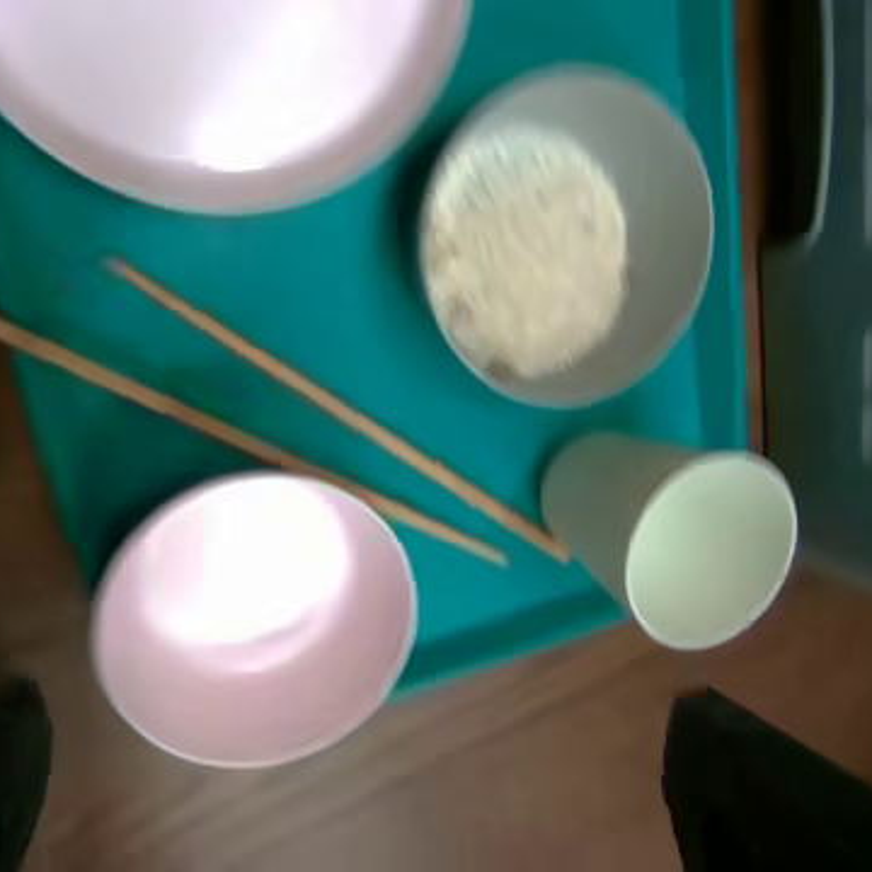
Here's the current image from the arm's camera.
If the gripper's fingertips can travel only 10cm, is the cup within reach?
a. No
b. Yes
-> a.
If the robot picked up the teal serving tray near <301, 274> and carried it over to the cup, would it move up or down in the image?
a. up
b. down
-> b.
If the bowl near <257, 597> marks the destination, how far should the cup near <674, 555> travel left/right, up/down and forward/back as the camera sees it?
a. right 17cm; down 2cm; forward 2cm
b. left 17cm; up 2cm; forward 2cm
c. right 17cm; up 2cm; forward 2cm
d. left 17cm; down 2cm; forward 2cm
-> d.
